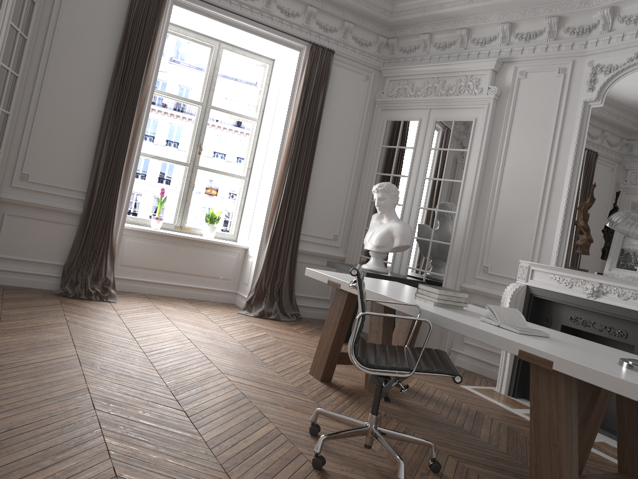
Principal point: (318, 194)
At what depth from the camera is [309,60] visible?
6.29m

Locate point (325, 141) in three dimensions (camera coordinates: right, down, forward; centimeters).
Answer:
(8, -64, 656)

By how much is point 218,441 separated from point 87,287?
119 inches

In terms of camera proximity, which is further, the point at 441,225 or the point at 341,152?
the point at 341,152

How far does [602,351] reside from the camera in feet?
9.02

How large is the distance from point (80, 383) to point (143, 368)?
1.68ft

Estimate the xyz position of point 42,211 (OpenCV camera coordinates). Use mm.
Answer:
(-2584, 153, 5139)

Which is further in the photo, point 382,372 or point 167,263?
point 167,263

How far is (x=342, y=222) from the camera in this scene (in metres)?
6.72

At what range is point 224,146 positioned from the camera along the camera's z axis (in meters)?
9.54

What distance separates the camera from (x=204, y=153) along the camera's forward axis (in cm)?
944

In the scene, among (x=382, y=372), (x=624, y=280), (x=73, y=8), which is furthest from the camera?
(x=73, y=8)

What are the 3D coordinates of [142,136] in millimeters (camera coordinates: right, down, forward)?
(-1773, -586, 5529)

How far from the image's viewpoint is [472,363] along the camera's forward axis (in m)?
5.34

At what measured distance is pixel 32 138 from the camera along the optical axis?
5.07 meters

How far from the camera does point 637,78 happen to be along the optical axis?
4623mm

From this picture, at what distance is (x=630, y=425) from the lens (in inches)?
105

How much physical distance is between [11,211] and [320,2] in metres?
3.89

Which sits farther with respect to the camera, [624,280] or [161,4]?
[161,4]

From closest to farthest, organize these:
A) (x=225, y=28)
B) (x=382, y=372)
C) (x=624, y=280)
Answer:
(x=382, y=372) < (x=624, y=280) < (x=225, y=28)

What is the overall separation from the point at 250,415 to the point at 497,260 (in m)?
3.24

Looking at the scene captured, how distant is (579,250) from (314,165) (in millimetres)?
3063

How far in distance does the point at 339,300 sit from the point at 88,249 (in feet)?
8.86
